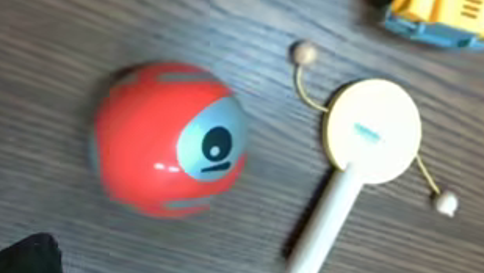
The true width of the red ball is 5.2 cm.
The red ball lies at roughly 17.3 cm from the camera.
